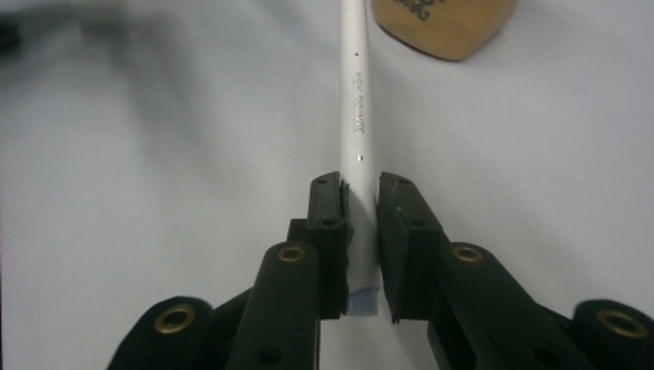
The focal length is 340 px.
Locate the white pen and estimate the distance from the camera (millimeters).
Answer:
[357,93], 106 millimeters

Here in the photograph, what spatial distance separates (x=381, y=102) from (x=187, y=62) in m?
0.131

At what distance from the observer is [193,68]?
0.216 meters

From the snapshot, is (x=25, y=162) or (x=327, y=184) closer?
(x=327, y=184)

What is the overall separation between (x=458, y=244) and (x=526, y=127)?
13.2cm

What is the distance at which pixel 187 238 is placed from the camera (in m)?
0.158

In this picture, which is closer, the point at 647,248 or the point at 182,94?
the point at 647,248

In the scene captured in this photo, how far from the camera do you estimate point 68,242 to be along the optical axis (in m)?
0.162

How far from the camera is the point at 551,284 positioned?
13.4 centimetres

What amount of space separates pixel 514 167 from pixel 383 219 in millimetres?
107

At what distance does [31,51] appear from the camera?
9.45 inches

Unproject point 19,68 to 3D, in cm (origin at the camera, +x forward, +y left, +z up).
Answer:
(23.2, 21.3, 8.1)

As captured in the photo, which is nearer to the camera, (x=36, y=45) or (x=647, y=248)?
(x=647, y=248)

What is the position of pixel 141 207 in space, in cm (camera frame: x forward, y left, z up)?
(16.8, 9.4, -1.1)

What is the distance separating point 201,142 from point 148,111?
4.5cm

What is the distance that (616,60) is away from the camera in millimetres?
189

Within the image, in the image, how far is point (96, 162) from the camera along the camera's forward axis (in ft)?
0.607

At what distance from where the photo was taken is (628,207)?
14.7cm

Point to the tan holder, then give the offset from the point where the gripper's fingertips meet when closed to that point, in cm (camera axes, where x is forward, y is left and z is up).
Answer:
(443, 26), offset (6.6, -5.4, 9.1)
